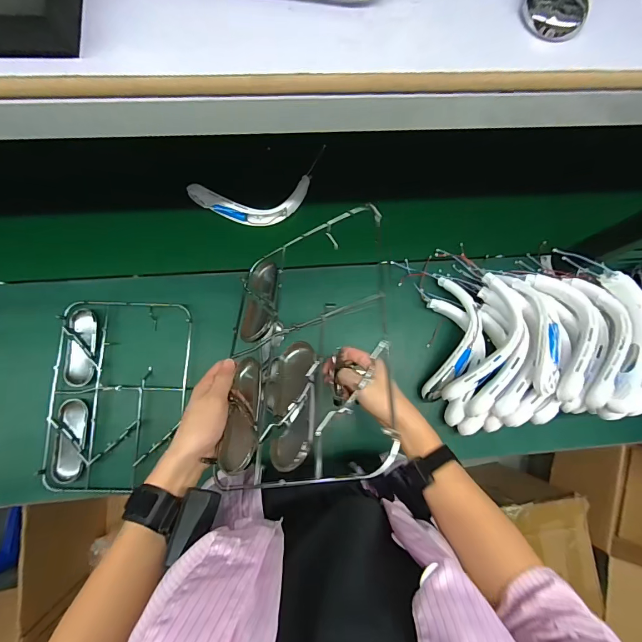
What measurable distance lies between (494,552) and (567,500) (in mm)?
929

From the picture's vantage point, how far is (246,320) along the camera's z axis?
0.505 meters

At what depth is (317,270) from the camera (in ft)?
2.413

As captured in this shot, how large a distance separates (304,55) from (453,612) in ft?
1.293

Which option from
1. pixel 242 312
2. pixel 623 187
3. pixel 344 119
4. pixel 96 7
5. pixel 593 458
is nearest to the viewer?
pixel 96 7

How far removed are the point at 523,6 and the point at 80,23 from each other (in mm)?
334

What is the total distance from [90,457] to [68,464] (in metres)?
0.043

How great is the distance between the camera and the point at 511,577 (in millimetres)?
350

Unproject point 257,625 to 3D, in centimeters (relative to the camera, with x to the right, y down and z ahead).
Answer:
(-3.6, 17.2, 20.2)

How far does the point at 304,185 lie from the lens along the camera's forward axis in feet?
2.371

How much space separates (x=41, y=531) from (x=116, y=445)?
0.537 m

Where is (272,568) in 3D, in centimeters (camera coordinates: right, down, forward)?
(-3.4, 17.7, 25.6)

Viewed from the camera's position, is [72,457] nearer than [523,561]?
No

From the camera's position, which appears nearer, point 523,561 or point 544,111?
point 523,561

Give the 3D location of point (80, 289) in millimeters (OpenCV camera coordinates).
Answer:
(-605, -80, 897)

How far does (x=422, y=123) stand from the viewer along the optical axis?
2.369 ft

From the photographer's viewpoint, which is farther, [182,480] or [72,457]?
[72,457]

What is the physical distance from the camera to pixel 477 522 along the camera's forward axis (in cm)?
38.3

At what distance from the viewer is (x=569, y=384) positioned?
1.914ft

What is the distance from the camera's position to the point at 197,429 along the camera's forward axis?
39.8 cm

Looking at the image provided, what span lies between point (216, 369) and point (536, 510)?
1086 mm

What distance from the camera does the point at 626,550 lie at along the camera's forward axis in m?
1.605

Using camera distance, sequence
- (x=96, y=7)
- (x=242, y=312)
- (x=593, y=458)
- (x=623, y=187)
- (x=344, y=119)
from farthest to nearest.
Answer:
1. (x=593, y=458)
2. (x=344, y=119)
3. (x=623, y=187)
4. (x=242, y=312)
5. (x=96, y=7)
